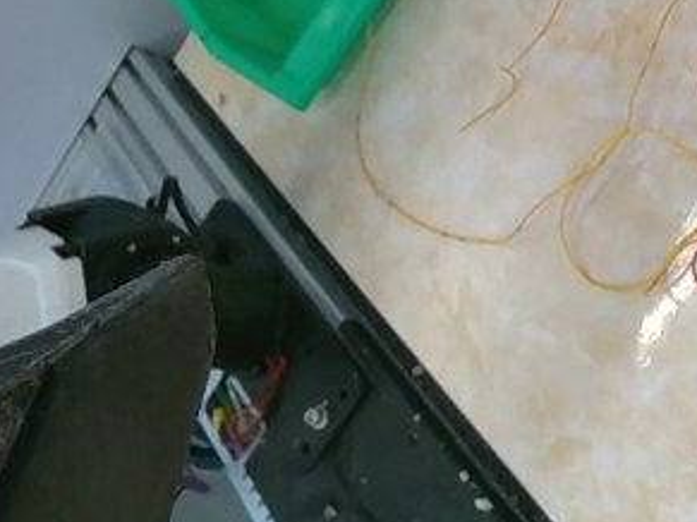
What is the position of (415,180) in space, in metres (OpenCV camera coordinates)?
(0.040, -0.048, 0.557)

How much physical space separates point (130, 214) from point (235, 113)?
0.175 meters

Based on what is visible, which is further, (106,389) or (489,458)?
(489,458)

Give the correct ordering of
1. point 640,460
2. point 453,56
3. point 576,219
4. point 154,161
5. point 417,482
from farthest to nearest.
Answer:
point 154,161 > point 453,56 > point 417,482 > point 576,219 > point 640,460

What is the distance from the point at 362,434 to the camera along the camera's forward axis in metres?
0.549

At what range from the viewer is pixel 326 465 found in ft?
1.842

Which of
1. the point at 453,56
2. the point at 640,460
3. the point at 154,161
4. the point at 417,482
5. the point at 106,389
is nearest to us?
the point at 106,389

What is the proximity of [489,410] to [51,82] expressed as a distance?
49.3cm

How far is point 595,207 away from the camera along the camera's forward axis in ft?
1.531

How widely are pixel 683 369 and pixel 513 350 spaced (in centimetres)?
9.6

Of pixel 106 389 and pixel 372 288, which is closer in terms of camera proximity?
pixel 106 389

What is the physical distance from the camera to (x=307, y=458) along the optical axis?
1.868 ft

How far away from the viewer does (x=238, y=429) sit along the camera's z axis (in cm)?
62.0

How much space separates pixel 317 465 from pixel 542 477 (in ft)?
0.492

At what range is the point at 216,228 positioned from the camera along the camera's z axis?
66.8 centimetres

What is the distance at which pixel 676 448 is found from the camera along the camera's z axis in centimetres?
41.7

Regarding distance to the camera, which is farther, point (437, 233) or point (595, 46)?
point (437, 233)

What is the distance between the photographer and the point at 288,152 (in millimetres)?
644

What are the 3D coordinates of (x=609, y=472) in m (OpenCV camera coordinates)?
(0.122, 0.099, 0.439)

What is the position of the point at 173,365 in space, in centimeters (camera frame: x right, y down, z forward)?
(-2.3, 1.4, 13.6)

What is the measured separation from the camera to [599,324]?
1.492 feet

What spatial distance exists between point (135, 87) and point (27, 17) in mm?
94
